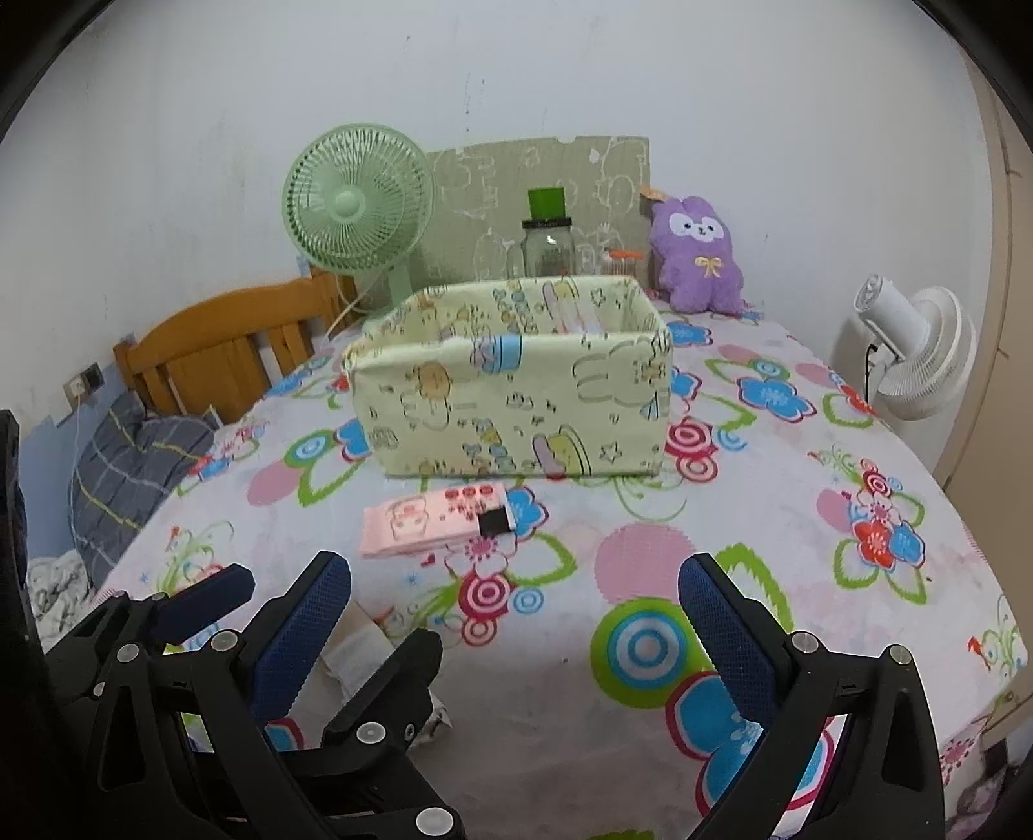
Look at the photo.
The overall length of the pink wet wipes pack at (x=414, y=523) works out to 9.1 cm.
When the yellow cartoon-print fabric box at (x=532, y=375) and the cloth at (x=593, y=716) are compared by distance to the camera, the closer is the cloth.
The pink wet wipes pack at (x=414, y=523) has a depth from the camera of 22.5 cm.
